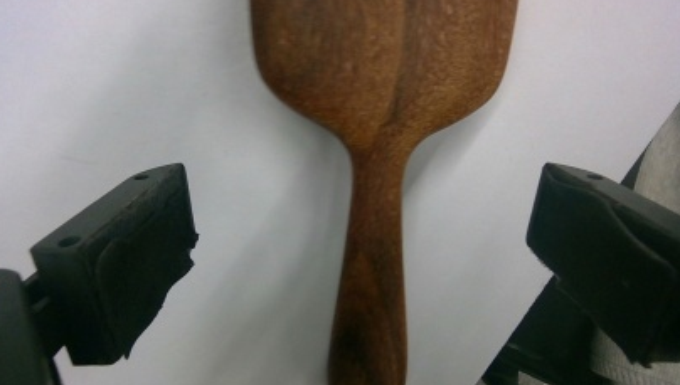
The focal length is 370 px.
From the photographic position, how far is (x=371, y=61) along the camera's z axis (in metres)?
0.106

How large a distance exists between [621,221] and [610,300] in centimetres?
1.6

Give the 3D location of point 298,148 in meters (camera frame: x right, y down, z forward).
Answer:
(-0.016, -0.017, 0.144)

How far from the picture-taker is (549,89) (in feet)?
0.504

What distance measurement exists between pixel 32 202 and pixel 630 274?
18.2 centimetres

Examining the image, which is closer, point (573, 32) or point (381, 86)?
point (381, 86)

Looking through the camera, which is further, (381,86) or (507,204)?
(507,204)

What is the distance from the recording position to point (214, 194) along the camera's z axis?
14.2 centimetres

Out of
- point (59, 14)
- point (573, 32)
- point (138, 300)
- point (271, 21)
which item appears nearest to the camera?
point (138, 300)

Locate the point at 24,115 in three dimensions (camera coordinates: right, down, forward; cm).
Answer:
(-11.6, -2.8, 13.3)

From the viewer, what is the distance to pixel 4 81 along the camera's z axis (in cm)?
13.1

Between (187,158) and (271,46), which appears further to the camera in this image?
(187,158)

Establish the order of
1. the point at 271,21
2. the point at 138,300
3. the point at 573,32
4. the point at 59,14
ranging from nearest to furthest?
the point at 138,300, the point at 271,21, the point at 59,14, the point at 573,32

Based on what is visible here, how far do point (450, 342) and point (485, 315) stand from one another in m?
0.019

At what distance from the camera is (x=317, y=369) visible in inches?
5.98

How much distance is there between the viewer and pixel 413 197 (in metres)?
0.151

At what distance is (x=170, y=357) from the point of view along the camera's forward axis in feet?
0.475

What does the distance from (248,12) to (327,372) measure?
0.484 feet

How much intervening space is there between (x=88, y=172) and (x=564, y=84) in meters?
0.195

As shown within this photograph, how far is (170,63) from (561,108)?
6.27 inches

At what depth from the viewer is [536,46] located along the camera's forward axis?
0.497 ft

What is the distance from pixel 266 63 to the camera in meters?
0.108

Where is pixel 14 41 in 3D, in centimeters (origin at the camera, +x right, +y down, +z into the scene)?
(-11.8, -5.5, 13.0)
